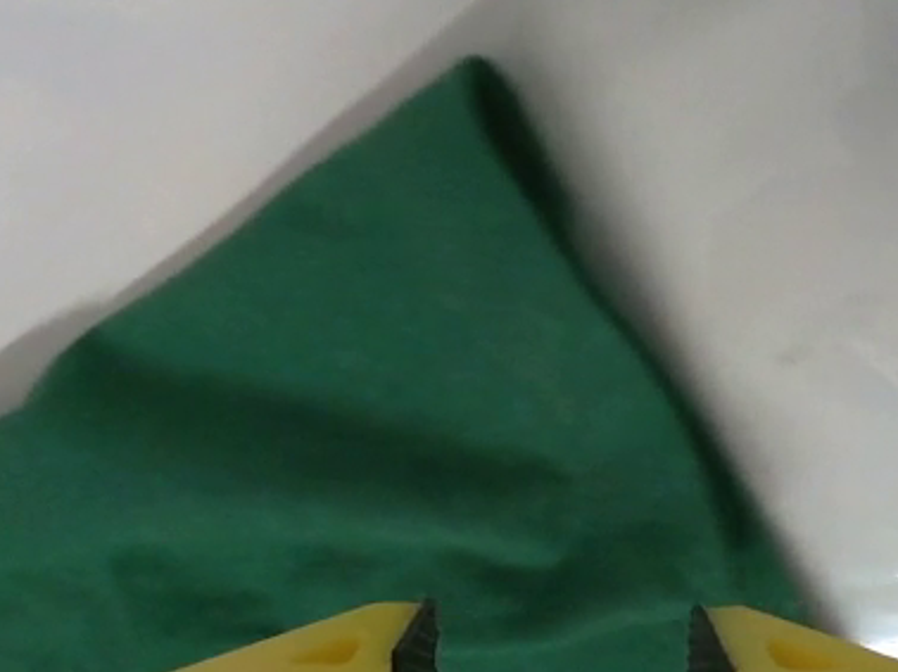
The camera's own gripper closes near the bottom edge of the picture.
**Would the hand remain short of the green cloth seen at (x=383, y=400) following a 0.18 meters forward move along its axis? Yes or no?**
No

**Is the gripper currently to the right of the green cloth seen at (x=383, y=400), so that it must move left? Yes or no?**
Yes

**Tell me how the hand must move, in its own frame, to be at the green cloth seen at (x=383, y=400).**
0.035 meters to the left, 0.025 meters down, 0.087 meters forward

